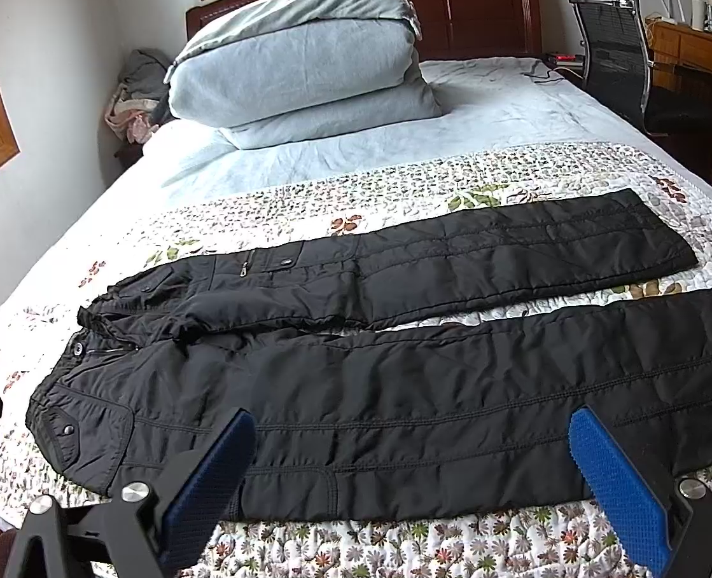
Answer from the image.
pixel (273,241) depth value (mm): 702
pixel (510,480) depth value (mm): 270
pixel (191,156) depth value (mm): 1142
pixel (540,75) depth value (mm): 1261
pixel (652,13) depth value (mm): 1368
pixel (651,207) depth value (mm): 489
